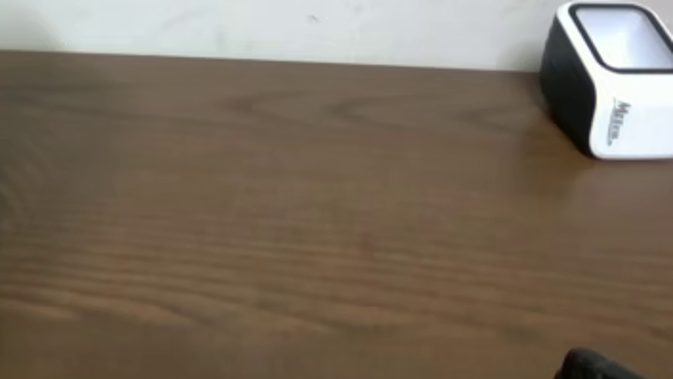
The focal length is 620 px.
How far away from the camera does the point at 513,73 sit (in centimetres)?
63.1

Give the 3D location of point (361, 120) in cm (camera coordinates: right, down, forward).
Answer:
(1.9, -5.8, 52.3)

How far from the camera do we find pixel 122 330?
311mm

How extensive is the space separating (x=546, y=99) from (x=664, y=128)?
102mm

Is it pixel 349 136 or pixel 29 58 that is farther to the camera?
pixel 29 58

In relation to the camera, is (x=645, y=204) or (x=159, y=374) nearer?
(x=159, y=374)

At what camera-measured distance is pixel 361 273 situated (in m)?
0.367

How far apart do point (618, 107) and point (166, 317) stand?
0.355 meters

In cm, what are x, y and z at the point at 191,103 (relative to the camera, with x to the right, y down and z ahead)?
(-12.5, -7.4, 52.1)

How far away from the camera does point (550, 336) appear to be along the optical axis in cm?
34.2

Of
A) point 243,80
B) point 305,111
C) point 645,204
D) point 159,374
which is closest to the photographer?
point 159,374

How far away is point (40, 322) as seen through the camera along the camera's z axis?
30.7 cm

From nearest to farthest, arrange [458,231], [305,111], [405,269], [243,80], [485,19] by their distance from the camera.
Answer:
[405,269] → [458,231] → [305,111] → [243,80] → [485,19]

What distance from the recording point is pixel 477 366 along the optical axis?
319 millimetres

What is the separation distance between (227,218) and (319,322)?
0.103 meters

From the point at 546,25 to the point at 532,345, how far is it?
15.10 inches

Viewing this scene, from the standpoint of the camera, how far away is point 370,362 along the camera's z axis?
313mm

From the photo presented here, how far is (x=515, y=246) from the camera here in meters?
0.402

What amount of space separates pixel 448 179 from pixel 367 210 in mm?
75

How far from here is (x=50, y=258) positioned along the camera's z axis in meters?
0.346

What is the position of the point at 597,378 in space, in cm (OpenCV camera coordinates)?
(3.5, 2.6, 9.0)

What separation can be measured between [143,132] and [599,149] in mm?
350

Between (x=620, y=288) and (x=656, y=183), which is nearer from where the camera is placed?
(x=620, y=288)
